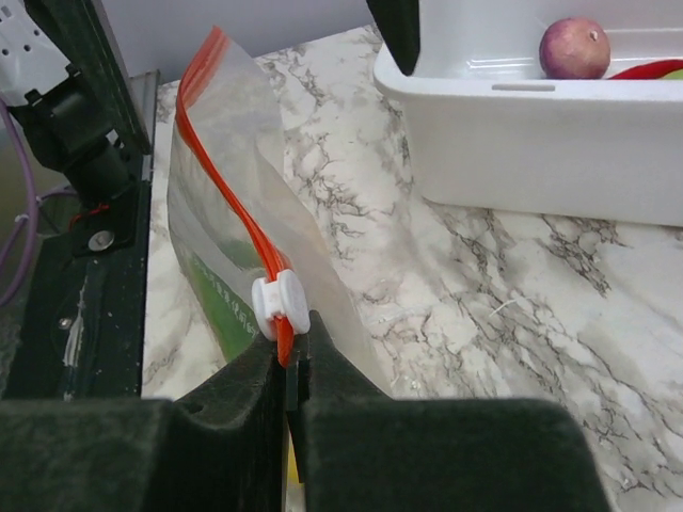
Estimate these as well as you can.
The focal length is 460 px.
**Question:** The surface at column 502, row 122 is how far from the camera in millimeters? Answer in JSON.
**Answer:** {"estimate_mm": 336}

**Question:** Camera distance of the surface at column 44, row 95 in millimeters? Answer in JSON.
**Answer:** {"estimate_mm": 414}

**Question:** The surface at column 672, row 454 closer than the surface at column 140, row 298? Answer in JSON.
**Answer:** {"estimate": true}

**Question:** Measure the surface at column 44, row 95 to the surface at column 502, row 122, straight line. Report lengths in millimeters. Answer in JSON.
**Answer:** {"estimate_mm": 403}

